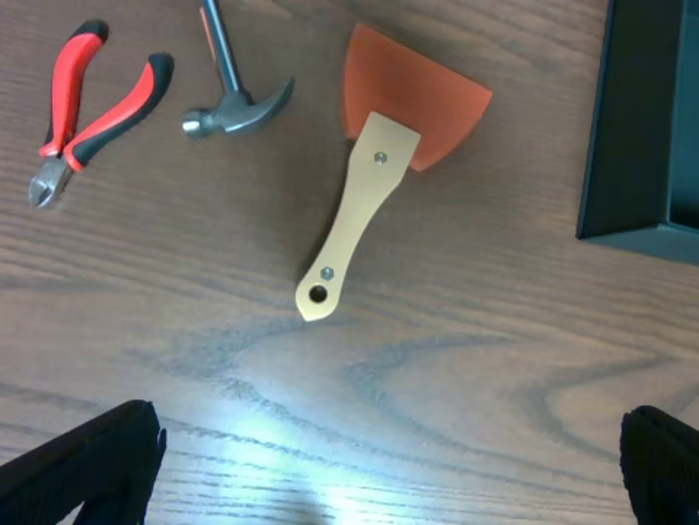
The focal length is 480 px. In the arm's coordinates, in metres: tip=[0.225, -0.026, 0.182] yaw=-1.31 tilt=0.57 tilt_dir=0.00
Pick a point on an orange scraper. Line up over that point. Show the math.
Orange scraper: at (412, 104)
Going straight down, the gripper lands at: (338, 347)
Gap right in the picture ≈ 0.042 m
Gap up in the picture ≈ 0.149 m
Picture right, in the arm's axes = (cos(yaw), sin(yaw)) = (cos(-1.31), sin(-1.31)) = (0.258, -0.966)
Picture up, in the arm's axes = (-sin(yaw), cos(yaw)) = (0.966, 0.258)
Move = gap right × picture right + gap up × picture up = 0.042 × (0.258, -0.966) + 0.149 × (0.966, 0.258) = (0.155, -0.002) m
New position = tip + move = (0.225, -0.026) + (0.155, -0.002) = (0.380, -0.028) m
Length of the move = √(0.155² + (-0.002)²) = 0.155 m
Already lined up (within 0.02 m)? 0.155 ≥ 0.02, so no
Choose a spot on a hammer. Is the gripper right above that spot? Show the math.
Hammer: at (238, 115)
Going straight down, the gripper lands at: (338, 347)
Gap right in the picture ≈ -0.062 m
Gap up in the picture ≈ 0.133 m
Picture right, in the arm's axes = (cos(yaw), sin(yaw)) = (cos(-1.31), sin(-1.31)) = (0.258, -0.966)
Picture up, in the arm's axes = (-sin(yaw), cos(yaw)) = (0.966, 0.258)
Move = gap right × picture right + gap up × picture up = -0.062 × (0.258, -0.966) + 0.133 × (0.966, 0.258) = (0.112, 0.094) m
New position = tip + move = (0.225, -0.026) + (0.112, 0.094) = (0.337, 0.068) m
Length of the move = √(0.112² + 0.094²) = 0.146 m
Lined up (within 0.02 m)? 0.146 ≥ 0.02, so no
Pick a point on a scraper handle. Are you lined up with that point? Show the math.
Scraper handle: at (386, 143)
Going straight down, the gripper lands at: (338, 347)
Gap right in the picture ≈ 0.025 m
Gap up in the picture ≈ 0.121 m
Picture right, in the arm's axes = (cos(yaw), sin(yaw)) = (cos(-1.31), sin(-1.31)) = (0.258, -0.966)
Picture up, in the arm's axes = (-sin(yaw), cos(yaw)) = (0.966, 0.258)
Move = gap right × picture right + gap up × picture up = 0.025 × (0.258, -0.966) + 0.121 × (0.966, 0.258) = (0.123, 0.007) m
New position = tip + move = (0.225, -0.026) + (0.123, 0.007) = (0.348, -0.019) m
Length of the move = √(0.123² + 0.007²) = 0.123 m
Lined up (within 0.02 m)? 0.123 ≥ 0.02, so no
